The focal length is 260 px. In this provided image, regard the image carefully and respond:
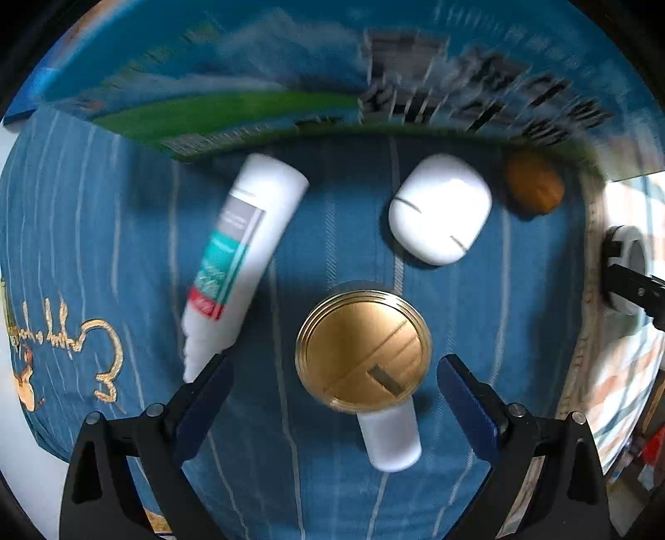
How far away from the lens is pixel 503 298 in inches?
4.98

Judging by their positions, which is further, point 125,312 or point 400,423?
point 125,312

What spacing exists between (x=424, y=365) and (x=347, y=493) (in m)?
0.134

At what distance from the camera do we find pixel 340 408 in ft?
0.364

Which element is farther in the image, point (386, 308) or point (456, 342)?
point (456, 342)

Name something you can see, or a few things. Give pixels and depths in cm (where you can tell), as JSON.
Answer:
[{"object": "blue striped bedcover", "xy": [83, 233]}, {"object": "box", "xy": [290, 87], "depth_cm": 6.5}, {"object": "gold-lidded white bottle", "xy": [363, 360], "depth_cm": 10.8}, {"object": "white rounded case", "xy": [441, 214], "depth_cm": 11.0}]

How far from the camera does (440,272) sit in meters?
0.127

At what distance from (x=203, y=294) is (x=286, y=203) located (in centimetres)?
6.0

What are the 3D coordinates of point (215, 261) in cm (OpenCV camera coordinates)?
(-5.7, -1.0, 11.2)

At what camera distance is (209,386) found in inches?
3.24

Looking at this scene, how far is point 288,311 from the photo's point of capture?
0.134 metres

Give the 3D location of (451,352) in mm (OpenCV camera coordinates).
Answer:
(66, 40, 131)

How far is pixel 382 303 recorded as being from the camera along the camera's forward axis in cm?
10.6

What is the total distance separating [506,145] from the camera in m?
0.106

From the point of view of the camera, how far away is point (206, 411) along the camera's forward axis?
77mm

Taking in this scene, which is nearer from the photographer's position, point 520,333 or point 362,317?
point 362,317

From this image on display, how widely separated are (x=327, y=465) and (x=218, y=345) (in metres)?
0.111

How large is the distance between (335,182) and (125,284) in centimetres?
16.3
